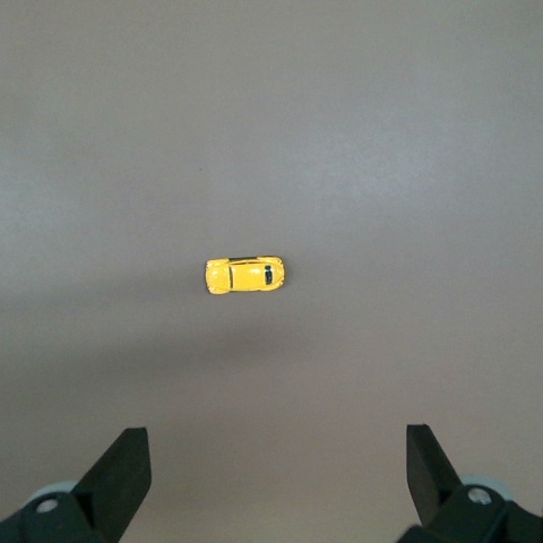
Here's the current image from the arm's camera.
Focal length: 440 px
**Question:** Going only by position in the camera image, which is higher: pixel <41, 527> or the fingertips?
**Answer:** The fingertips

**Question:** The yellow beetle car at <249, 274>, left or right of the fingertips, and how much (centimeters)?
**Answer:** Left: 6.1 cm

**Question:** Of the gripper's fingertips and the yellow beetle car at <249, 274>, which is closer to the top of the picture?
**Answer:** The yellow beetle car at <249, 274>

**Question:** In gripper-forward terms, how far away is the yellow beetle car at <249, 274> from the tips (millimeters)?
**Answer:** 405 mm

